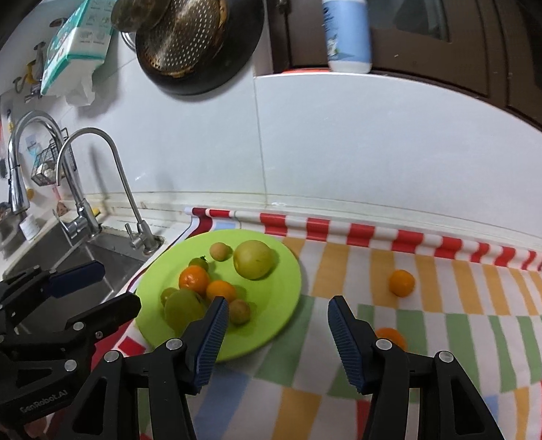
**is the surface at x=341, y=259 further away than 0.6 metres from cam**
nope

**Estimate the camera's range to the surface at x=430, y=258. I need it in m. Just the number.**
0.278

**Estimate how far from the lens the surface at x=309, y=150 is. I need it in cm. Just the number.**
30.2

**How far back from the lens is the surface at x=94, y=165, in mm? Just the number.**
487

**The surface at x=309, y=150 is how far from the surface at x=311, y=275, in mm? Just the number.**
171

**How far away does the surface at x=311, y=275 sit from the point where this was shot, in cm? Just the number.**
28.5

